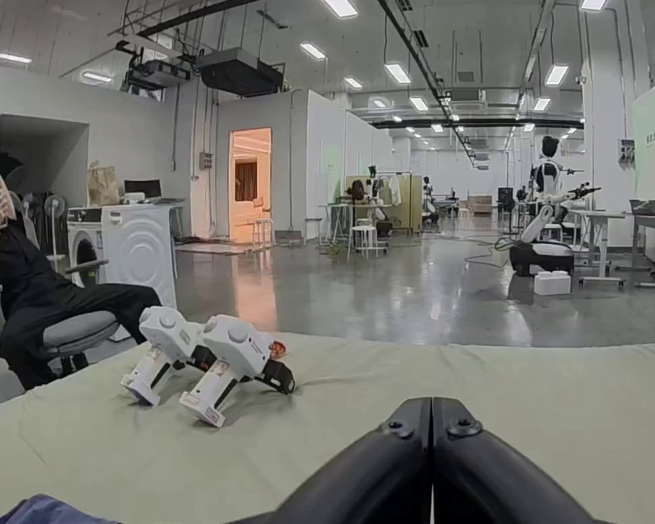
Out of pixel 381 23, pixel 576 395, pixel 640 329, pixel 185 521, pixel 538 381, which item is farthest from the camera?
pixel 381 23

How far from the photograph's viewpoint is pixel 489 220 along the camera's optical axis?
633.5 cm

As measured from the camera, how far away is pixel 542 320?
94.80 inches

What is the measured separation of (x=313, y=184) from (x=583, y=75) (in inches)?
202.91

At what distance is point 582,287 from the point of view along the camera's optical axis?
309.7 cm

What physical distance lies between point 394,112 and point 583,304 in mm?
5987

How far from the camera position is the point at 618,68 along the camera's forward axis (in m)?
4.14

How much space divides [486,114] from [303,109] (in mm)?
3641

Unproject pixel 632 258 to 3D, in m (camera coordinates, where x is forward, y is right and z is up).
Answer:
(3.395, 3.452, -0.014)

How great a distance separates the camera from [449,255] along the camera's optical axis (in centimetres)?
518.1

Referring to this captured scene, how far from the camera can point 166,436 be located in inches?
24.00

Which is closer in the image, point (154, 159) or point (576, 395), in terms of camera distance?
point (576, 395)

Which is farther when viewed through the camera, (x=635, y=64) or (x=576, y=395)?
(x=635, y=64)

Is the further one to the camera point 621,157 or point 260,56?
point 260,56

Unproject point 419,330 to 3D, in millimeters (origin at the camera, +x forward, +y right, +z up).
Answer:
(2548, 619, -479)

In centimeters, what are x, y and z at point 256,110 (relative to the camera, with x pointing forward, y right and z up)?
(734.3, -155.8, 298.4)

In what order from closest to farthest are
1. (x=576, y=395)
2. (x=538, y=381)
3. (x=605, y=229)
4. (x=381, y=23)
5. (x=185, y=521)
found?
1. (x=185, y=521)
2. (x=576, y=395)
3. (x=538, y=381)
4. (x=605, y=229)
5. (x=381, y=23)

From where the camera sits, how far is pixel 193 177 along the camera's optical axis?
23.961 feet

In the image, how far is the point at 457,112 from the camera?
22.822 ft

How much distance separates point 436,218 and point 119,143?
6.12 meters

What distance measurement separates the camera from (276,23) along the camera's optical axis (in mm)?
6620

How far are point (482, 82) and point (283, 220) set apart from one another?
16.543ft

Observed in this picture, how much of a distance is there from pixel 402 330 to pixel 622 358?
190.7 centimetres
